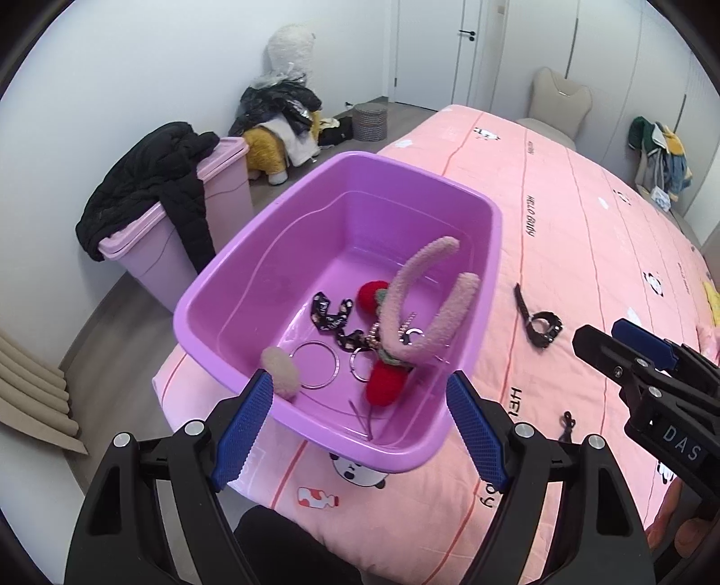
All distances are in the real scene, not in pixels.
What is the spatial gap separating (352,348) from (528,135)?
137.3 cm

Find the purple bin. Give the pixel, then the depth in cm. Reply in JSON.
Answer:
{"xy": [490, 252], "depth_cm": 27.9}

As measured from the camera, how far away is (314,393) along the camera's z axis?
0.366 m

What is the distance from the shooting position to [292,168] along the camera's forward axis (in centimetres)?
155.3

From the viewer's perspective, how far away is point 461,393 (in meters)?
0.101

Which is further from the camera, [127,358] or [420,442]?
[127,358]

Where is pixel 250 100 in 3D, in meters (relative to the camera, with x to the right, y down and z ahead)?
(-0.595, -1.083, 1.115)

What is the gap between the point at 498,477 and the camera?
62 mm

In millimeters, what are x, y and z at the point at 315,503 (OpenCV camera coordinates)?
(-58, 259, 282)

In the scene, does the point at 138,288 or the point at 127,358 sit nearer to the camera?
the point at 127,358

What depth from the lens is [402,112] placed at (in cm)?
226.3

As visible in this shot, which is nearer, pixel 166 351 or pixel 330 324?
pixel 330 324

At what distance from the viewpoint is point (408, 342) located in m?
0.413

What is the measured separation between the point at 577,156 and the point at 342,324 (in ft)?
4.923

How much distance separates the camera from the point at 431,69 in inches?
78.12

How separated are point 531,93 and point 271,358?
232.5 centimetres

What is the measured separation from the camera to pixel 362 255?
504 mm

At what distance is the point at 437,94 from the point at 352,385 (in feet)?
9.856
